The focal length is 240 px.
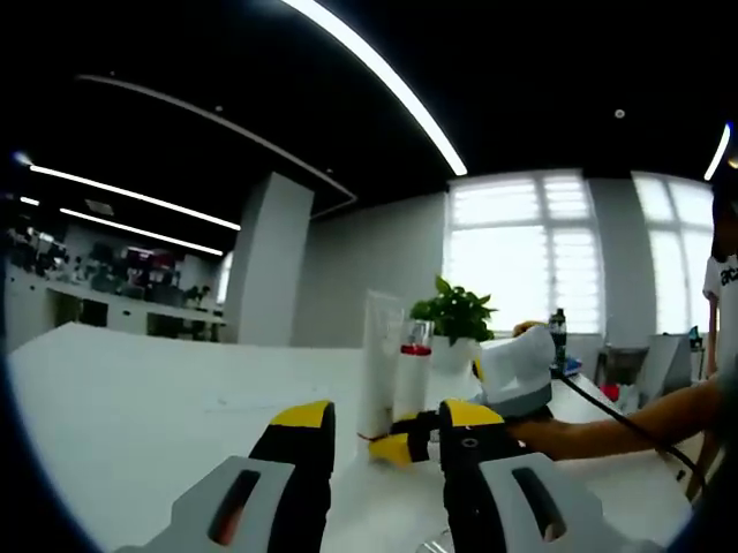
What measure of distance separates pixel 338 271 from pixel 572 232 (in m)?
3.034

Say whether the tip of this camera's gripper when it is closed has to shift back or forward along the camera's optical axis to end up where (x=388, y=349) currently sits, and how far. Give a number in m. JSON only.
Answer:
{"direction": "forward", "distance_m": 0.136}

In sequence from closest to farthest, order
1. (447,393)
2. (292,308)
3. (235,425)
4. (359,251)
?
(235,425) → (447,393) → (292,308) → (359,251)

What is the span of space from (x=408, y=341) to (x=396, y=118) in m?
2.435

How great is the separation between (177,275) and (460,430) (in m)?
5.296

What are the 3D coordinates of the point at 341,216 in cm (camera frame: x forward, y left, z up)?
(371.2, 62.1, 119.3)

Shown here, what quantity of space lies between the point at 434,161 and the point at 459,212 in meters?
0.718

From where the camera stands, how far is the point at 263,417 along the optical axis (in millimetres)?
285

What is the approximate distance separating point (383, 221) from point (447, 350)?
2.579 metres

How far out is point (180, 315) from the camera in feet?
5.515

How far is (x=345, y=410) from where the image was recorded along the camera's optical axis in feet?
1.241

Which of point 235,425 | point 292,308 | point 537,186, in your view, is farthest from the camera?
point 292,308

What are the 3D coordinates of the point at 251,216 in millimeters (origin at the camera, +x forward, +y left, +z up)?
(2637, 1608, 938)

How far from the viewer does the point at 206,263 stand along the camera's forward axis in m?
4.036

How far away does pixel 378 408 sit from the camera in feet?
0.807

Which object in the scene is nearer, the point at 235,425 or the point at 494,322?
the point at 235,425

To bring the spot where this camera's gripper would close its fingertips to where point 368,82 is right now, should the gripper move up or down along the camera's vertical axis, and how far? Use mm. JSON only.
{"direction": "up", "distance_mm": 1881}

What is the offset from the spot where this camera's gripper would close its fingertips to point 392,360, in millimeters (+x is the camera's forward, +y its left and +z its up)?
(140, -15, -26)

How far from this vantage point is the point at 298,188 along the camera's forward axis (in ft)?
9.452

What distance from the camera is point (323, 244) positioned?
3830 millimetres

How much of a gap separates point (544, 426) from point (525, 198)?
2.699 meters

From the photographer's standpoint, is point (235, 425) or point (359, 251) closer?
point (235, 425)

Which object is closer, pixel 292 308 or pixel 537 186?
pixel 537 186

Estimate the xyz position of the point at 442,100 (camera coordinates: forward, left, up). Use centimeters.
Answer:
(167.2, -55.5, 173.4)

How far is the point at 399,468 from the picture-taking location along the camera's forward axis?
0.694ft

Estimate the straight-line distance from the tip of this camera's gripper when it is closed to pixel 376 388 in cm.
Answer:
13.6

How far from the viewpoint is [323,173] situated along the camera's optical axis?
2694 millimetres
